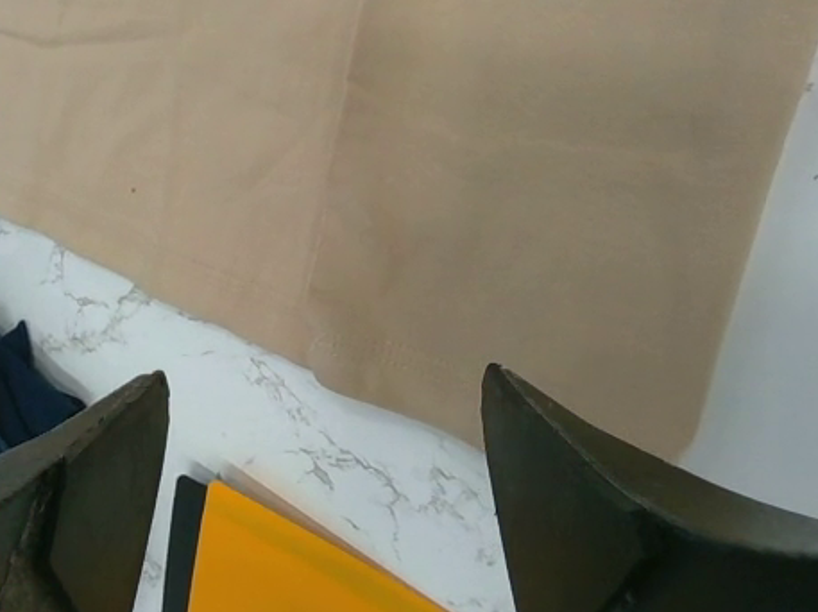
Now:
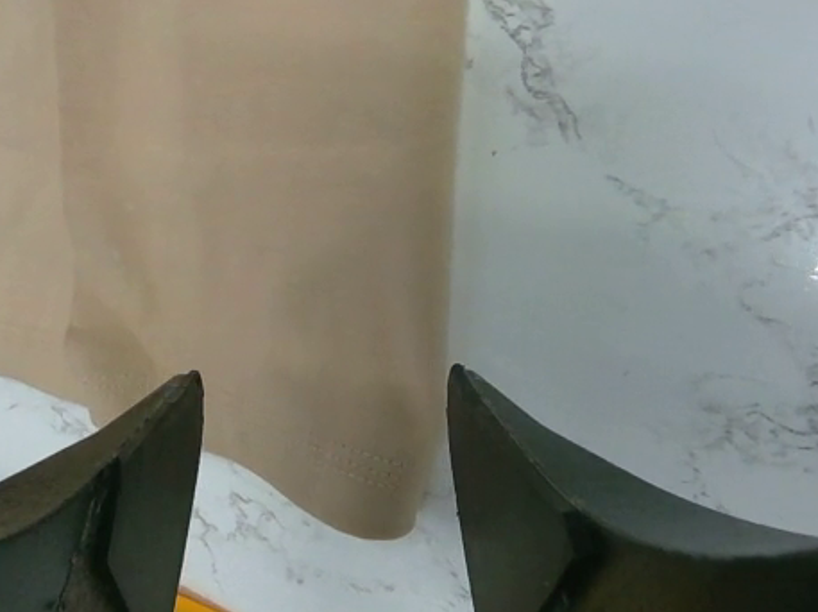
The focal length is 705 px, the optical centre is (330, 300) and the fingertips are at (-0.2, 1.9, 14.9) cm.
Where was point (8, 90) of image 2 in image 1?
[277, 53]
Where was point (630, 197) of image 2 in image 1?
out of view
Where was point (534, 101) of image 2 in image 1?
out of view
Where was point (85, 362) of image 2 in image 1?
[324, 322]
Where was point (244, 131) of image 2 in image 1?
[538, 123]
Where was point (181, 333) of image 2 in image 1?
[422, 309]
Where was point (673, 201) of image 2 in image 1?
out of view
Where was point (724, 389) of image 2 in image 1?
out of view
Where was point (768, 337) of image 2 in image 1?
out of view
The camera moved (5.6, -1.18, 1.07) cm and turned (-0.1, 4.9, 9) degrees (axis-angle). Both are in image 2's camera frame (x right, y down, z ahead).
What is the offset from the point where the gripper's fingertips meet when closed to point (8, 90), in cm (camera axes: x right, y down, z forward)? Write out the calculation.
In image 1: (277, 53)
Lens distortion: small
Corrected for the turn = (277, 53) rotated by (0.1, -4.9, -9) degrees = (177, 65)
Parallax in x = 177 - 8 = 169 px
Pixels from centre = 177 - 330 = -153 px
Depth = (focal length × move right - pixels from centre × move ahead) / parallax = (705 × 5.6 - (-153) × 1.07) / 169 = (3948 - (-163.71)) / 169 = 4111.71 / 169 = 24.3 cm
Right of the camera = (x - centre x) × depth / focal length = (8 - 330) × 24.3 / 705 = -11.1 cm
Down from the camera = (y - centre y) × depth / focal length = (90 - 300) × 24.3 / 705 = -7.2 cm
From the fingertips = (right, down, depth) - fingertips = (-11.1, -7.2, 24.3) - (-0.2, 1.9, 14.9) = (-10.9, -9.1, 9.4) cm
Between the fingers? no
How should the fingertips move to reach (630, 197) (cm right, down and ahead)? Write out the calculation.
In image 1: out of view, so can't triangulate
Estimated depth ≈ 14.7 cm
Right of the camera = (x - centre x) × depth / focal length = (630 - 330) × 14.7 / 705 = 6.3 cm
Down from the camera = (y - centre y) × depth / focal length = (197 - 300) × 14.7 / 705 = -2.1 cm
From the fingertips = (right, down, depth) - fingertips = (6.3, -2.1, 14.7) - (-0.2, 1.9, 14.9) = (6.5, -4.0, -0.2) cm
Between the fingers? no
